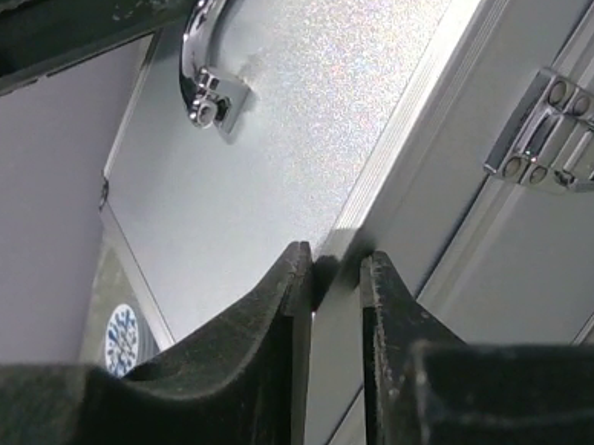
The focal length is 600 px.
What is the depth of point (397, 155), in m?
0.132
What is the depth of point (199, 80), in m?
0.190
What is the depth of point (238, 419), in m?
0.060
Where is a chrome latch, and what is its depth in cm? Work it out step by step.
Location: (562, 144)
Edge pixels: (537, 188), (591, 95)
Size in pixels = √((591 - 537)² + (188 - 95)²) = 108 px
Actual size ≈ 2.6 cm
Distance from the camera = focal length × actual size / size in pixels = 600 × 2.6 / 108 = 14.4 cm
